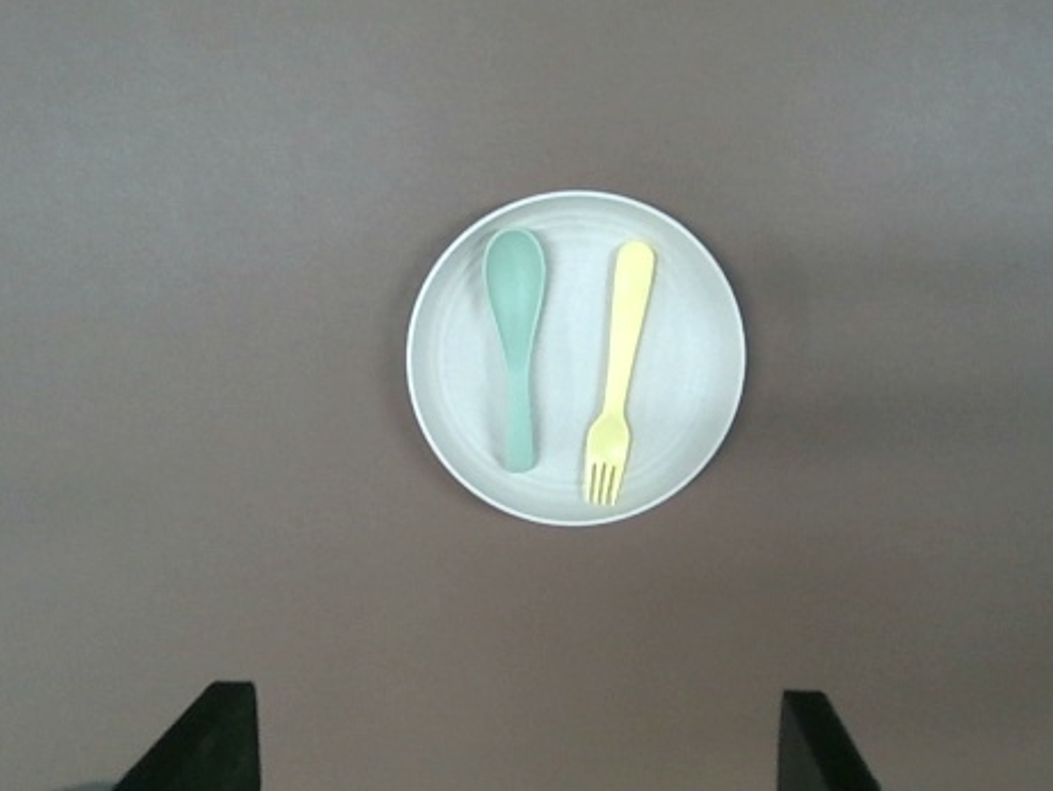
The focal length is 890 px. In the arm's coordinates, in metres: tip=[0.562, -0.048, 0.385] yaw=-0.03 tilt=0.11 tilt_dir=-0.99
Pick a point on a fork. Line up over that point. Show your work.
Fork: at (617, 371)
Spot straight below the gripper: (521, 400)
Offset right in the image: about 0.059 m
Offset up in the image: about 0.016 m
Image right, in the arm's axes = (cos(yaw), sin(yaw)) = (cos(-0.03), sin(-0.03)) = (1.000, -0.030)
Image up, in the arm's axes = (-sin(yaw), cos(yaw)) = (0.030, 1.000)
Move = offset right * image right + offset up * image up = 0.059 * (1.000, -0.030) + 0.016 * (0.030, 1.000) = (0.059, 0.014) m
New position = tip + move = (0.562, -0.048) + (0.059, 0.014) = (0.621, -0.034) m
Distance to move = sqrt(0.059^2 + 0.014^2) = 0.061 m
Already lined up (within 0.02 m)? 0.061 >= 0.02, so no
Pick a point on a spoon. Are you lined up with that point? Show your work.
Spoon: at (519, 339)
Spot straight below the gripper: (521, 400)
Offset right in the image: about 0.000 m
Offset up in the image: about 0.037 m
Image right, in the arm's axes = (cos(yaw), sin(yaw)) = (cos(-0.03), sin(-0.03)) = (1.000, -0.030)
Image up, in the arm's axes = (-sin(yaw), cos(yaw)) = (0.030, 1.000)
Move = offset right * image right + offset up * image up = 0.000 * (1.000, -0.030) + 0.037 * (0.030, 1.000) = (0.001, 0.037) m
New position = tip + move = (0.562, -0.048) + (0.001, 0.037) = (0.563, -0.011) m
Distance to move = sqrt(0.001^2 + 0.037^2) = 0.037 m
Lined up (within 0.02 m)? 0.037 >= 0.02, so no
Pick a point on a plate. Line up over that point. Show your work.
Plate: at (697, 366)
Spot straight below the gripper: (521, 400)
Offset right in the image: about 0.109 m
Offset up in the image: about 0.016 m
Image right, in the arm's axes = (cos(yaw), sin(yaw)) = (cos(-0.03), sin(-0.03)) = (1.000, -0.030)
Image up, in the arm's axes = (-sin(yaw), cos(yaw)) = (0.030, 1.000)
Move = offset right * image right + offset up * image up = 0.109 * (1.000, -0.030) + 0.016 * (0.030, 1.000) = (0.109, 0.013) m
New position = tip + move = (0.562, -0.048) + (0.109, 0.013) = (0.671, -0.035) m
Distance to move = sqrt(0.109^2 + 0.013^2) = 0.110 m
Already lined up (within 0.02 m)? 0.110 >= 0.02, so no
